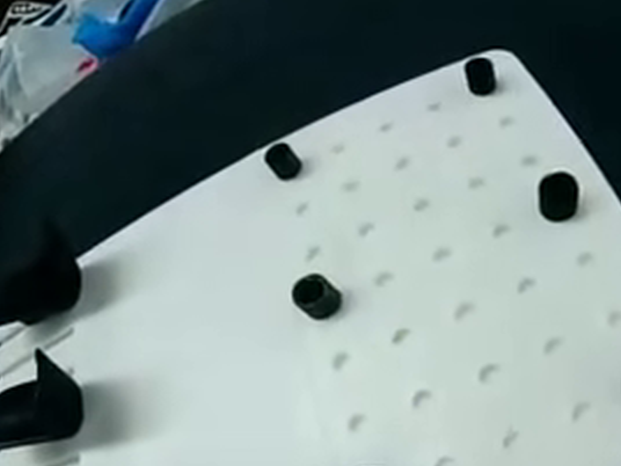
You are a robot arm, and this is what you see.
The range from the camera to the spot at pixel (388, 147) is 17.6 cm.
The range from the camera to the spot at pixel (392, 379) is 13.3 cm.
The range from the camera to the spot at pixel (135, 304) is 19.3 cm.
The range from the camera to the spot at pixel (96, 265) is 21.8 cm.
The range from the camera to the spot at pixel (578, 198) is 12.8 cm.
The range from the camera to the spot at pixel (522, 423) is 11.2 cm.
